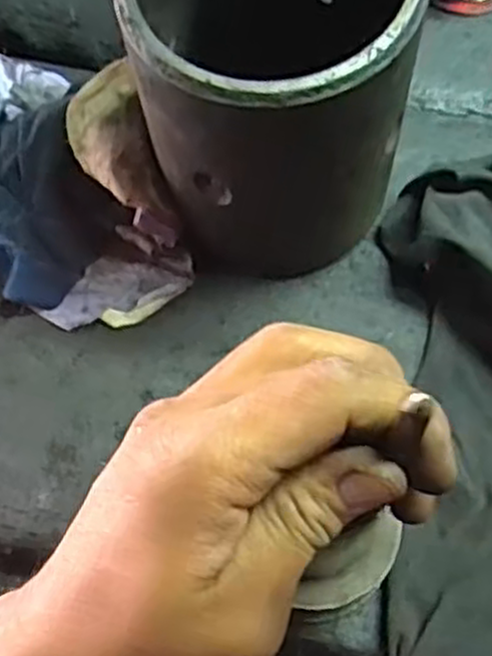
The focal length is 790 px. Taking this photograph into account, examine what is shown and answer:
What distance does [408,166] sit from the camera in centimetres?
41.4

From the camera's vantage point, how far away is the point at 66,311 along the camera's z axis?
1.255ft

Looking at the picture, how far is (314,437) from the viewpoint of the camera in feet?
0.662

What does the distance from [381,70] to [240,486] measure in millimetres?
157

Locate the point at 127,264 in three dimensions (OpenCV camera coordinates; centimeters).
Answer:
(-5.9, -2.9, 39.5)

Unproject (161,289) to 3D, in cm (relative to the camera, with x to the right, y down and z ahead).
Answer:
(-4.1, -1.7, 38.9)

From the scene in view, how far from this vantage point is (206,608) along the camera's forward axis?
0.648ft

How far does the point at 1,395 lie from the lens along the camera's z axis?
0.364 meters

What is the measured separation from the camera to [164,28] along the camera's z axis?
35.2 centimetres

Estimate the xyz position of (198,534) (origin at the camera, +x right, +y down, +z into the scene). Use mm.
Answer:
(-12, 54, 198)

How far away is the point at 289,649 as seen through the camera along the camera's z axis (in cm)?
32.5

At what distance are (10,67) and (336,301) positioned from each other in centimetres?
21.8

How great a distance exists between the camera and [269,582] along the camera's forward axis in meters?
0.205

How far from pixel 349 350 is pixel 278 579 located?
76 millimetres

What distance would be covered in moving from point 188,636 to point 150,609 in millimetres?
13

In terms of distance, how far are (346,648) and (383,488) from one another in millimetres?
133

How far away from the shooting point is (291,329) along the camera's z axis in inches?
9.73

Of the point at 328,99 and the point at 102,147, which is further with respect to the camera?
the point at 102,147

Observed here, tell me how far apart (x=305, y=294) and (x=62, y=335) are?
0.391ft
